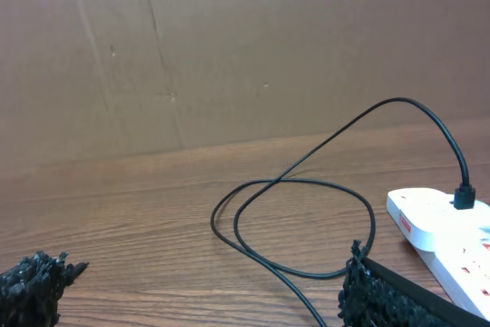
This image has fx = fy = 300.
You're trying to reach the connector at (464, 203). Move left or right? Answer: right
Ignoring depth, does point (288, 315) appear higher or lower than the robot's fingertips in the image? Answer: lower
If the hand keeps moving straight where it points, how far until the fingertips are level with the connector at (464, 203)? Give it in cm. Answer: about 15.4 cm
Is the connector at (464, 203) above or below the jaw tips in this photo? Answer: above
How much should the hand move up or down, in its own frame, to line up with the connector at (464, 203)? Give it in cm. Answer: 7.2 cm down
